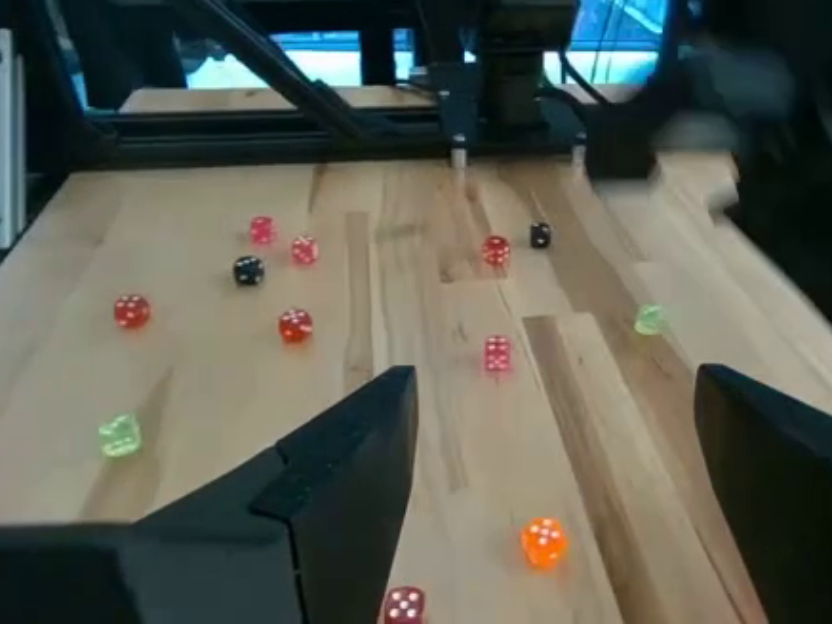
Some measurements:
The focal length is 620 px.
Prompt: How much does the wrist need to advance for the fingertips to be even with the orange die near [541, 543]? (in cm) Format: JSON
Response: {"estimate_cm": 9.4}

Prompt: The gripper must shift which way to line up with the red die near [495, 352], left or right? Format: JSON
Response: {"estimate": "left"}

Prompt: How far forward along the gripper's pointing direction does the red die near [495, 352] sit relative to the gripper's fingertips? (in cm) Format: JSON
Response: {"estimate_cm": 20.3}

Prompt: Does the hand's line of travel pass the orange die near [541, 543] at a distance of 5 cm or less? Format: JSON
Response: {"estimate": false}

